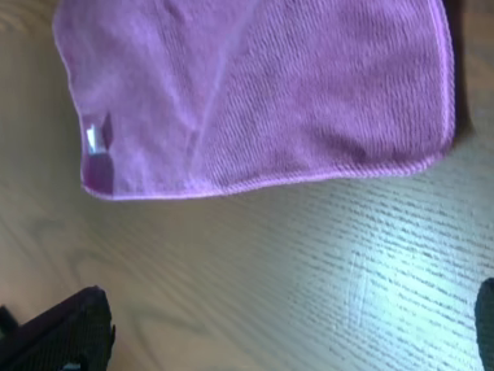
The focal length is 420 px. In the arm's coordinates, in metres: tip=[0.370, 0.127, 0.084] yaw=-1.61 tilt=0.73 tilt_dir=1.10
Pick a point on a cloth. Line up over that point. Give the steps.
Cloth: at (254, 47)
Spot straight below the gripper: (436, 221)
Gap right in the picture ≈ -0.096 m
Gap up in the picture ≈ 0.075 m
Picture right, in the arm's axes = (cos(yaw), sin(yaw)) = (cos(-1.61), sin(-1.61)) = (-0.039, -0.999)
Picture up, in the arm's axes = (-sin(yaw), cos(yaw)) = (0.999, -0.039)
Move = gap right * picture right + gap up * picture up = -0.096 * (-0.039, -0.999) + 0.075 * (0.999, -0.039) = (0.079, 0.093) m
Goal = tip + move = (0.370, 0.127) + (0.079, 0.093) = (0.449, 0.220) m
Distance to move = sqrt(0.079^2 + 0.093^2) = 0.122 m
Lined up before moving (within 0.02 m)? 0.122 >= 0.02, so no
